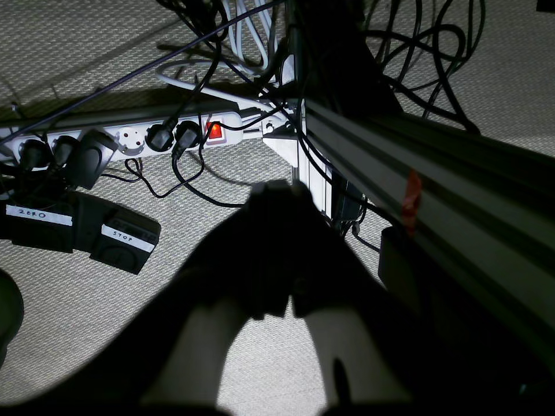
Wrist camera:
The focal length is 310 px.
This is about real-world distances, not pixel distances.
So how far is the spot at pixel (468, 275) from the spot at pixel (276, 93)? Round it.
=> 0.39m
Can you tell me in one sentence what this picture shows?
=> It shows a grey carpeted floor with a white power strip full of black plugs, tangled cables and some black labelled boxes, partly hidden by a dark gripper.
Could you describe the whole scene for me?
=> The camera looks down at a grey textured floor, with a dark, out-of-focus gripper reaching in from the bottom. On the left are a strip of sockets with several things plugged in and two black boxes with white labels. Loose black and grey cables run across the top, and a long ridged metal-looking structure with a bit of red on it slants down the right side.
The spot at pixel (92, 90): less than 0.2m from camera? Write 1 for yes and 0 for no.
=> 0
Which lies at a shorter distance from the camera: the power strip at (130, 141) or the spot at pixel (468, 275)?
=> The spot at pixel (468, 275)
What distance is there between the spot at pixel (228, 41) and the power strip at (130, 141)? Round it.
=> 0.21m
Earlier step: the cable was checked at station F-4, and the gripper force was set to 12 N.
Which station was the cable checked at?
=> Station F-4
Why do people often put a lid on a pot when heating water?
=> A lid keeps the heat in, so the water boils faster.
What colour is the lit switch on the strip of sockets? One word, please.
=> Red
